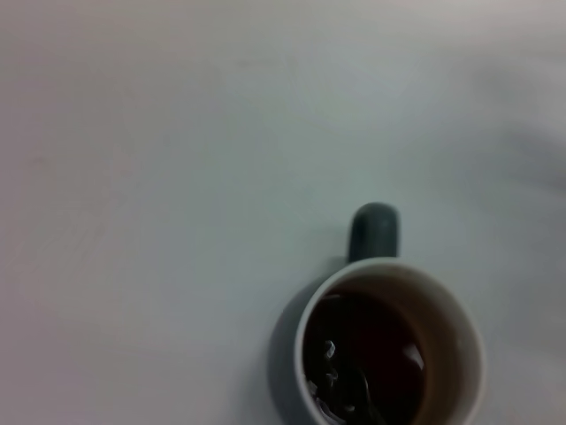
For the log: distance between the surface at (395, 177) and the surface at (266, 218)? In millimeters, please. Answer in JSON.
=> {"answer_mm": 86}
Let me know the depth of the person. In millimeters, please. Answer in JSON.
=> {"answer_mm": null}
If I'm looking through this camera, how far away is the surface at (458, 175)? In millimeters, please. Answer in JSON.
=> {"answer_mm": 343}
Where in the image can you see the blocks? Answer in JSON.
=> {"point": null}
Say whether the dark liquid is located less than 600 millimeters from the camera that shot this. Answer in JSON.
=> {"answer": true}
